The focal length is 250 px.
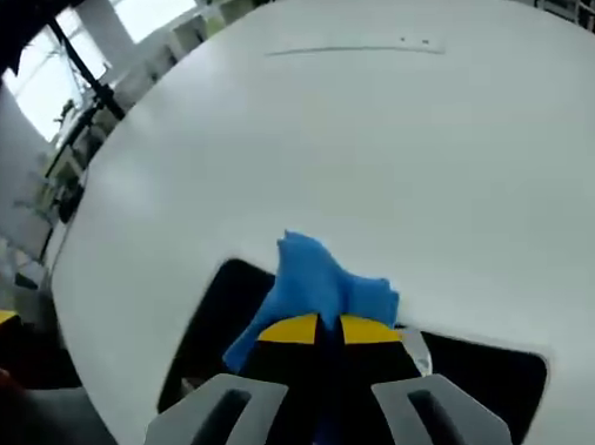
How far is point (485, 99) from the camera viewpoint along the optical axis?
170mm

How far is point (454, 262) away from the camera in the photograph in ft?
0.41

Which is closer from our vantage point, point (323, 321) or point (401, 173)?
point (323, 321)

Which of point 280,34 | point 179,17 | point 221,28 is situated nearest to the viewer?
point 280,34

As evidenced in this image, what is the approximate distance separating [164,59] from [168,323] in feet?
16.04

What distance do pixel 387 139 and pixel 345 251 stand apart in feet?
0.33

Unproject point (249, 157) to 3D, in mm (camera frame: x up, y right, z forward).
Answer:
(61, -46, 229)

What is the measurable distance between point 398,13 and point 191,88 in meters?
0.44

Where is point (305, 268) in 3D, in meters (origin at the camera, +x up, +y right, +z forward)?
(-0.023, 0.004, 0.123)

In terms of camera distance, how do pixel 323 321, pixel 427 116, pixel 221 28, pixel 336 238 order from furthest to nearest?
pixel 221 28, pixel 427 116, pixel 336 238, pixel 323 321

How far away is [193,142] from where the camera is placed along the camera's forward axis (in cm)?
28.4

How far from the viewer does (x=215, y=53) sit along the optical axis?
0.49 metres

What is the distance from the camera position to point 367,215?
6.34 inches

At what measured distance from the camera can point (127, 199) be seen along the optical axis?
28.7 centimetres

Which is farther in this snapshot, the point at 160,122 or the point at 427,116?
the point at 160,122

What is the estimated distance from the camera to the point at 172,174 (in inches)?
10.52

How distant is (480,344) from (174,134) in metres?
0.41

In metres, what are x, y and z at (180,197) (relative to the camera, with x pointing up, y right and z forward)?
(0.024, -0.123, 0.239)

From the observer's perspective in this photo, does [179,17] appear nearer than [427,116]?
No

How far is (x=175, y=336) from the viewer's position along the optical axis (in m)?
0.17

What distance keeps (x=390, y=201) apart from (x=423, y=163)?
42 mm

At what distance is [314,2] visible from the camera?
20.39 inches

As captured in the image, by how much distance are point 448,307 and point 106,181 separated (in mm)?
516
